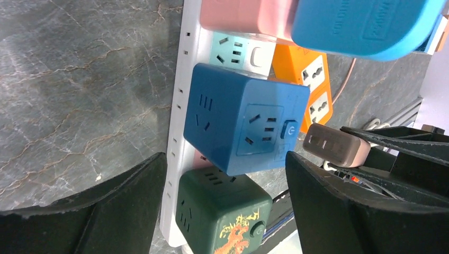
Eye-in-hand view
> How much reach is still needed along the approach axis to get level with the white power strip at 195,38? Write numbers in words.
Seven centimetres
> left or right of the gripper, the white power strip at 195,38?
Left
